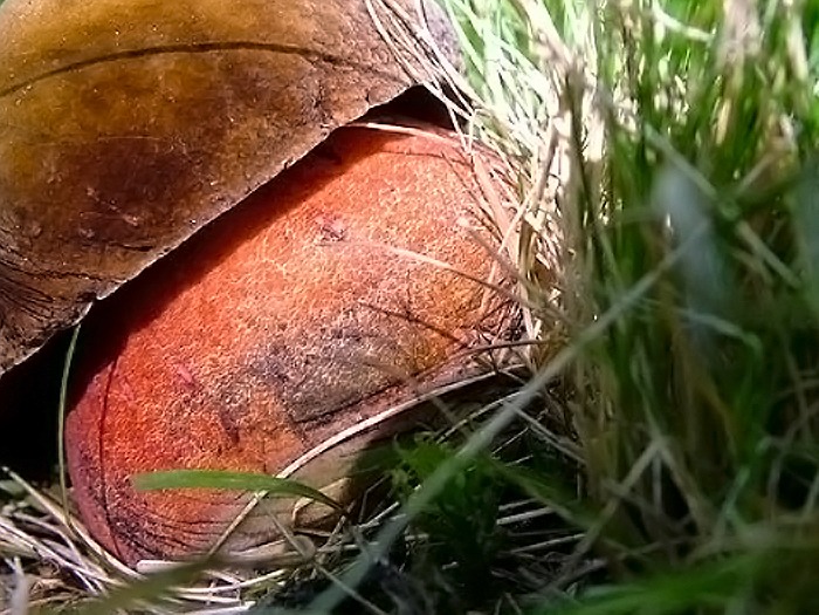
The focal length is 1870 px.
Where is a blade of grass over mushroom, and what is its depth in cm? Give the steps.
Pixel: (232, 483)
Edges: (133, 476), (342, 506)
Apparent size = √((342 − 133)² + (506 − 476)²) = 211 px
Real size ≈ 2.9 cm
Depth = focal length × real size / apparent size = 1870 × 2.9 / 211 = 25.7 cm
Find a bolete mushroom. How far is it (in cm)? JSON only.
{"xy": [198, 211], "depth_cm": 27.3}
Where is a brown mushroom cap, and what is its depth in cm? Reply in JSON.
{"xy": [131, 127], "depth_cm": 27.5}
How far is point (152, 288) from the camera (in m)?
0.285
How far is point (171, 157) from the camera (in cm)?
27.4
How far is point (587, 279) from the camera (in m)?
0.259
